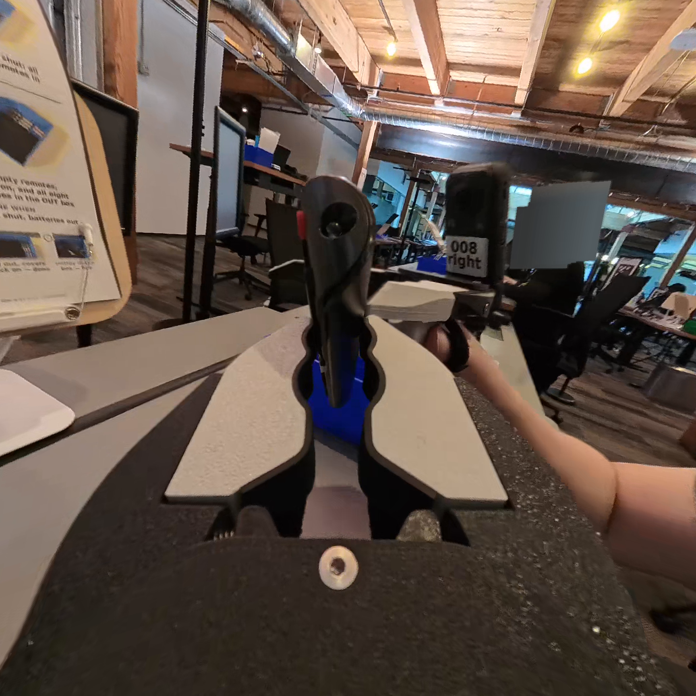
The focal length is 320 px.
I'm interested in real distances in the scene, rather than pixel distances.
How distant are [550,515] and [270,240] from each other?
1398 millimetres

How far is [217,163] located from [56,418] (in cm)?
71.0

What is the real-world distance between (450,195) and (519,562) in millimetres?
254

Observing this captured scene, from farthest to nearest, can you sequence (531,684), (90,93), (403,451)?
(90,93) → (403,451) → (531,684)

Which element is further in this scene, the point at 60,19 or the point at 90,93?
the point at 60,19

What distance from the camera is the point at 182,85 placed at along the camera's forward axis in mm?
4397

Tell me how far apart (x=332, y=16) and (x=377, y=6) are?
1.842 ft

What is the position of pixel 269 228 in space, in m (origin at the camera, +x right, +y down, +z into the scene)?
(-0.323, -0.492, 1.310)

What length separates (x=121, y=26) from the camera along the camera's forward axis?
2.07 metres

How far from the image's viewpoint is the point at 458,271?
27.1cm

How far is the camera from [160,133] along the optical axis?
14.256 feet

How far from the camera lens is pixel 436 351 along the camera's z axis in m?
0.21

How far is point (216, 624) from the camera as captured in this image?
0.04m

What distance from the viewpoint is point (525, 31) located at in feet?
12.21

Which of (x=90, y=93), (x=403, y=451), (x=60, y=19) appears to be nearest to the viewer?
(x=403, y=451)

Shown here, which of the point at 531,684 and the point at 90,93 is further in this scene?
the point at 90,93

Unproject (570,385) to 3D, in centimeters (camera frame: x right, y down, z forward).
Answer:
(220.2, 36.3, 326.7)

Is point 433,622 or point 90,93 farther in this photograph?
point 90,93

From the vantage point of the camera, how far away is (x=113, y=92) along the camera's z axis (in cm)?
217.7

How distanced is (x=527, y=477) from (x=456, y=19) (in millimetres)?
5577

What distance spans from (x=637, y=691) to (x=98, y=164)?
0.47 m

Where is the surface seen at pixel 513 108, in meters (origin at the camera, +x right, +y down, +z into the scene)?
(2.409, -3.502, 4.692)

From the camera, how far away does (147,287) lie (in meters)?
2.83
